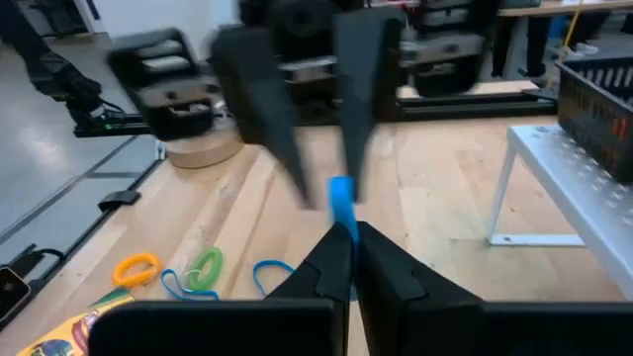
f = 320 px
Looking at this photo, is the spot at 237,46 or the spot at 103,299 farther from where the picture was taken? Answer in a sentence.
=> Checking the spot at 237,46 against the spot at 103,299, the farther from the camera turns out to be the spot at 103,299.
Which one's further back, the spot at 602,231 or the spot at 137,145? Answer in a sentence.
=> Of the spot at 602,231 and the spot at 137,145, the more remote from the camera is the spot at 137,145.
Less than 30 cm between the lens and the spot at 599,254? Answer yes or no.
=> yes
How do the spot at 228,155 and the spot at 18,217 compare, which is closer to the camera? Answer in a sentence.
=> When the spot at 228,155 and the spot at 18,217 are compared by distance to the camera, the closer is the spot at 228,155.
How far apart are the spot at 602,231 and the spot at 103,299 in real space, point to point (centimeters)? Answer in a sentence.
=> The spot at 602,231 and the spot at 103,299 are 43.7 cm apart.
